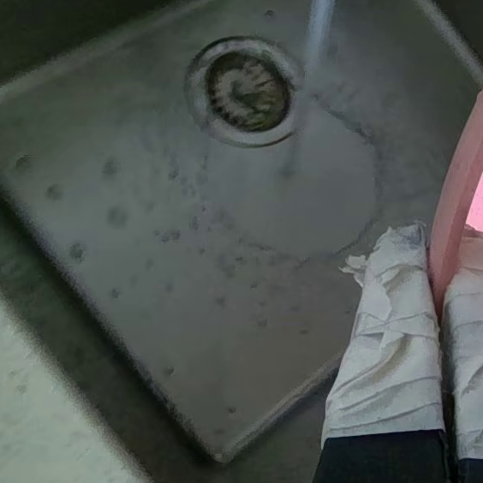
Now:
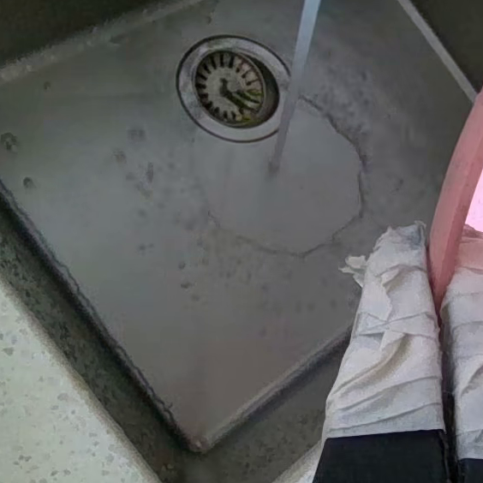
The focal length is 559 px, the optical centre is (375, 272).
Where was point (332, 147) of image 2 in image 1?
[348, 149]
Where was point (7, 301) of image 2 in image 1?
[19, 338]
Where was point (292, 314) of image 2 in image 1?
[310, 323]
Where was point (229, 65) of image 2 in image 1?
[240, 67]
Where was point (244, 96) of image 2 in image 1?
[256, 98]
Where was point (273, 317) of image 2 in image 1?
[291, 326]
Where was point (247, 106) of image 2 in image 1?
[260, 109]
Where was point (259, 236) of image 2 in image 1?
[275, 244]
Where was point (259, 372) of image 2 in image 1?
[278, 384]
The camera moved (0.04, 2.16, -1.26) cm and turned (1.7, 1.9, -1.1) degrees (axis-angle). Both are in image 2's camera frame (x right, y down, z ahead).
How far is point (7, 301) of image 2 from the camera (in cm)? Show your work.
In image 1: (19, 338)
Lens distortion: too large to triangulate
Estimated depth ≈ 27.3 cm
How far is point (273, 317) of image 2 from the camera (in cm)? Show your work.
In image 1: (291, 326)
Lens distortion: small
With the camera's turn undone = (291, 326) rotated by (-1.7, -1.9, 1.1) degrees = (270, 341)
Shift in y = 341 − 317 = 24 px
Pixels from centre = 341 − 272 = 69 px
Depth = (focal length × move down − pixels from centre × move ahead) / shift = (559 × 2.16 − 69 × (-1.26)) / 24 = (1207.44 − (-86.94)) / 24 = 1294.38 / 24 = 53.9 cm
